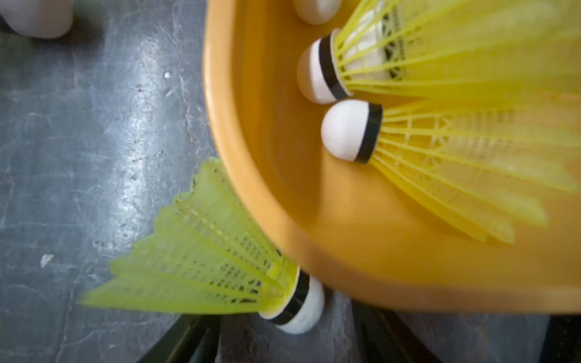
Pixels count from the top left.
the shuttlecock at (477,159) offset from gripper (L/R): right: 6.5 cm
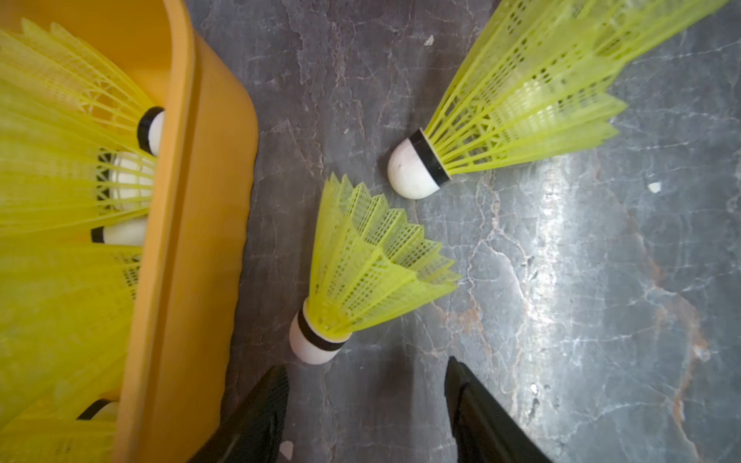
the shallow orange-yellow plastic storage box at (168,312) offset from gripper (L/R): left: 7.0 cm
